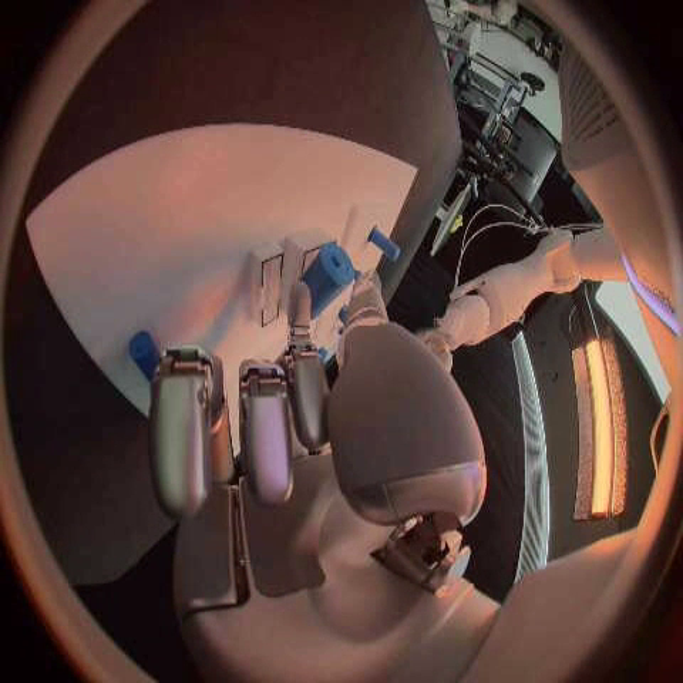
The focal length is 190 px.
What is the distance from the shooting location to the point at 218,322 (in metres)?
0.13

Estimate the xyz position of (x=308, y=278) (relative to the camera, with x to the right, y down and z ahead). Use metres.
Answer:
(-0.022, -0.040, 0.147)

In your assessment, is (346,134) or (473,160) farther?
(473,160)

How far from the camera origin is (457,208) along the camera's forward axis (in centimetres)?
117.7

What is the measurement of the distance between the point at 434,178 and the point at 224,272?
18.00 inches

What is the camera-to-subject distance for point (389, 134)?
150 millimetres

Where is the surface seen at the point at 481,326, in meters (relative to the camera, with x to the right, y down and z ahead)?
(0.310, -0.024, 0.339)

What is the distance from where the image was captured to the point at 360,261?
0.865 ft

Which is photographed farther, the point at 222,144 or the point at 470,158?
the point at 470,158

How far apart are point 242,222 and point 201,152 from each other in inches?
1.72

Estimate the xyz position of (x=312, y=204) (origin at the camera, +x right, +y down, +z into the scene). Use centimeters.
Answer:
(-1.9, -8.7, 13.7)

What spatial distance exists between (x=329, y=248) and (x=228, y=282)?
0.264 feet

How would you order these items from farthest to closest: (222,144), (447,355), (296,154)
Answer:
(447,355), (296,154), (222,144)

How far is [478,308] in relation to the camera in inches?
13.26

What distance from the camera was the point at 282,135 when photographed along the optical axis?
3.32 inches

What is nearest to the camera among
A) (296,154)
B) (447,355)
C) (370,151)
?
(296,154)

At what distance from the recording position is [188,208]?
6.9 cm

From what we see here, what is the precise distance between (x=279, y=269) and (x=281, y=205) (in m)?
0.04

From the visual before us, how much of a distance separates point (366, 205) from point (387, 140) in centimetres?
6.5

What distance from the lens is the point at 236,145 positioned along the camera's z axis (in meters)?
0.07

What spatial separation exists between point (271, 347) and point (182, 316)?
11.8 cm

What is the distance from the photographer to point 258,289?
0.13 m
